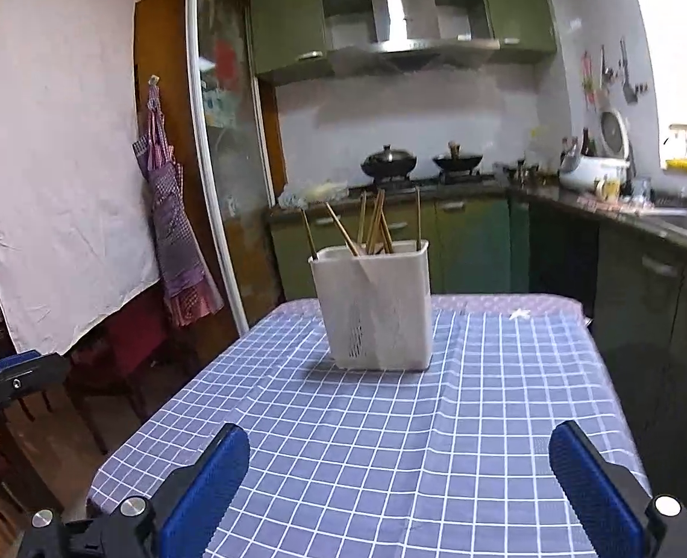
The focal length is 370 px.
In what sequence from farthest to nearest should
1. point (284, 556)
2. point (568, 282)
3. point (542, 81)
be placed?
point (542, 81)
point (568, 282)
point (284, 556)

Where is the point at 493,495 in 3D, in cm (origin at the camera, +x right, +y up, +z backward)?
(12.3, -18.1, -25.4)

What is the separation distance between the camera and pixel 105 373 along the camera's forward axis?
128.9cm

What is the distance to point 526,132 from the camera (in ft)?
7.101

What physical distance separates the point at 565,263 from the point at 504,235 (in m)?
0.658

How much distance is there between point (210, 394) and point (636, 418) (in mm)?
1103

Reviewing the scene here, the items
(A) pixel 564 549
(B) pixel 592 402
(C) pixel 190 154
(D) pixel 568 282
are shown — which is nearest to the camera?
(A) pixel 564 549

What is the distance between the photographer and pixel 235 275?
155.0cm

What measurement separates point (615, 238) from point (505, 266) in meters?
1.081

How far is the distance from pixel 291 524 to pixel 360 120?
2.359 metres

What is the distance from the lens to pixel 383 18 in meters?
1.799

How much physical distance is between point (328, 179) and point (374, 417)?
206.6cm

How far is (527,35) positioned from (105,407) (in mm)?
3301

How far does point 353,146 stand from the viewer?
2.319 metres

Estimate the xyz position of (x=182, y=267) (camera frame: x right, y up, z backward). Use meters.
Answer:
(-0.658, 0.060, -1.415)

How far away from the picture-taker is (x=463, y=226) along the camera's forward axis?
1880 millimetres

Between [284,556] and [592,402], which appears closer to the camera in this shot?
[284,556]

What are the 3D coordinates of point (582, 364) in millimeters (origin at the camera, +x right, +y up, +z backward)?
(304, -103, -395)

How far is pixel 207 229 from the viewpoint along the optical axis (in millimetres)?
1454

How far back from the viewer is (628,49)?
3.622 feet

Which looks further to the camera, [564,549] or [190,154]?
[190,154]

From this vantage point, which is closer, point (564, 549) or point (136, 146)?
point (564, 549)

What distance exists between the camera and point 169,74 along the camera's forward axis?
49.99 inches
